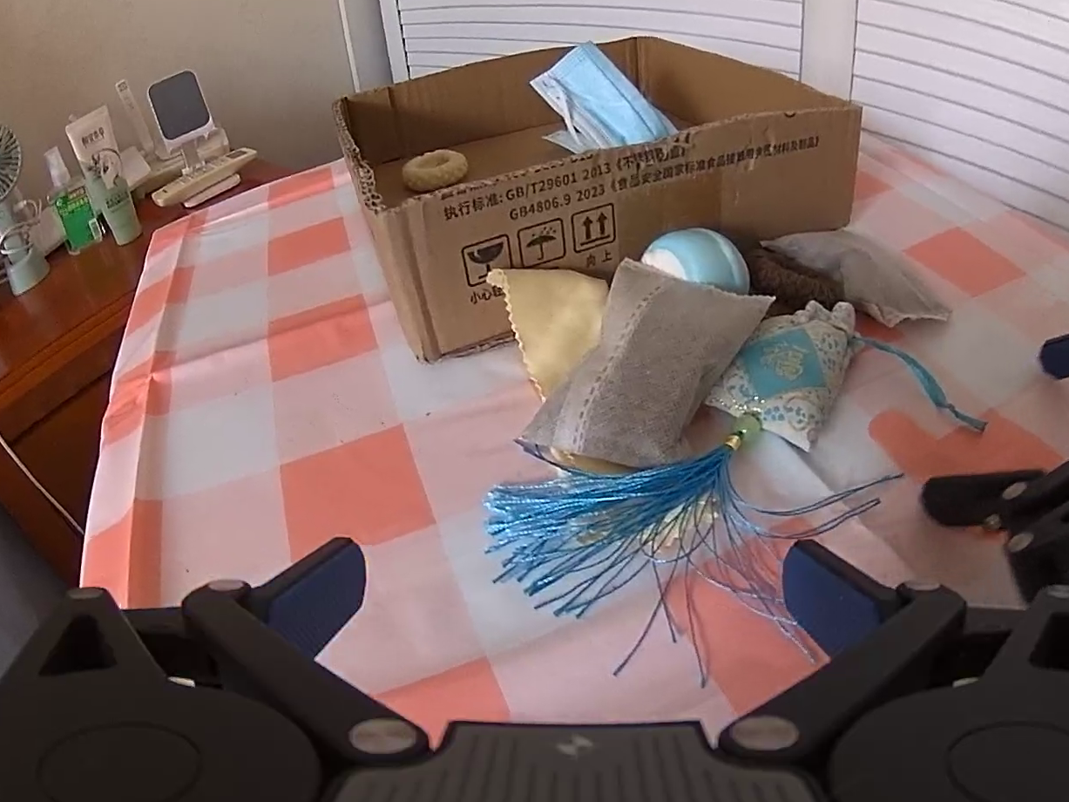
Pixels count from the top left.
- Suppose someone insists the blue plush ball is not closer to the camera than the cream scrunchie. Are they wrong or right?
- wrong
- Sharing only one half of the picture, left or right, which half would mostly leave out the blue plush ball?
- left
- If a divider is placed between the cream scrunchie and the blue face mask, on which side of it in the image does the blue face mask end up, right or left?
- right
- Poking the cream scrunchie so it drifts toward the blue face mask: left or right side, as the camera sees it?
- left
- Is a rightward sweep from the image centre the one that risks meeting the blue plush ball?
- yes
